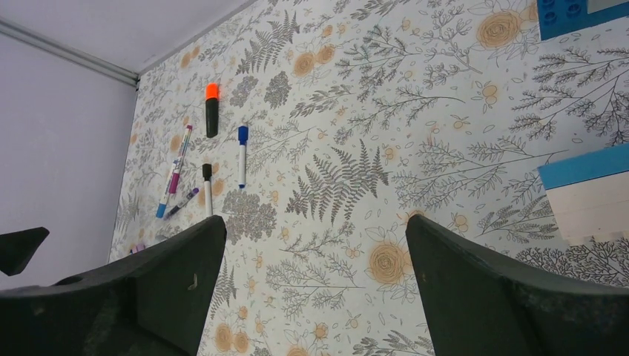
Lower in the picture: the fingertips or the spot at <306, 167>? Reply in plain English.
The fingertips are lower in the picture.
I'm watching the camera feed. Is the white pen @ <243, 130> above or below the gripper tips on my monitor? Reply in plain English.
In the picture, the white pen @ <243, 130> is above the gripper tips.
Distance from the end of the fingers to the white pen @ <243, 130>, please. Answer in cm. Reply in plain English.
roughly 41.7 centimeters
